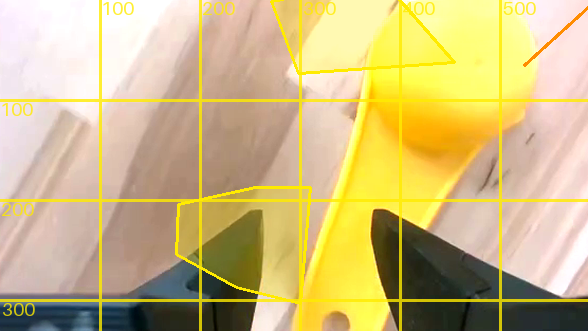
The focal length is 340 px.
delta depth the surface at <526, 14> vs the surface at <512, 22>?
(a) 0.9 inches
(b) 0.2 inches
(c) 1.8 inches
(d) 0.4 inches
(a)
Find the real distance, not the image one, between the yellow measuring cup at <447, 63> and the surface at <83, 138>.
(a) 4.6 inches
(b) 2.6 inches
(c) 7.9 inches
(a)
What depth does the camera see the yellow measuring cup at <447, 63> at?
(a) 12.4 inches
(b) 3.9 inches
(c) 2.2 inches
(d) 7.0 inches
(b)
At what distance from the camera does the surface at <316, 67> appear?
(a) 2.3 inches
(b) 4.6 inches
(b)
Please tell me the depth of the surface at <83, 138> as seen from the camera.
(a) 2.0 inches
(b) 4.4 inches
(b)
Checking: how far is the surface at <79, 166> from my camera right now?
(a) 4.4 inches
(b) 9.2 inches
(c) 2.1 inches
(a)
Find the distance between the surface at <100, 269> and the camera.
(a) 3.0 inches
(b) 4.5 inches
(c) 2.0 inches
(b)
